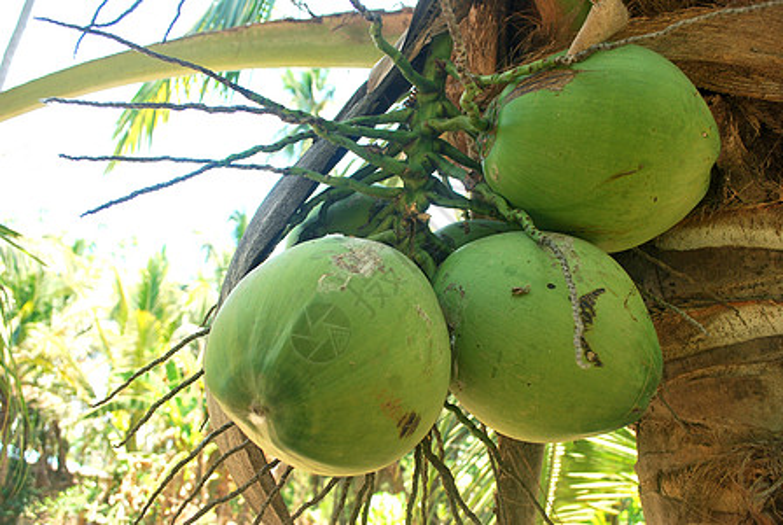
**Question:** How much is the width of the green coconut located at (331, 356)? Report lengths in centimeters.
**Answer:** Approximately 17.1cm.

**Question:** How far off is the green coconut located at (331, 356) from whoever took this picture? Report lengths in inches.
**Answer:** I'd say 29.0in.

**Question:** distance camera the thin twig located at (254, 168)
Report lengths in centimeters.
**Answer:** It's roughly 85.9cm from the lens.

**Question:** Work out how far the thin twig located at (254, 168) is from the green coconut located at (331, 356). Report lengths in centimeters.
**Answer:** That's roughly 19.7cm.

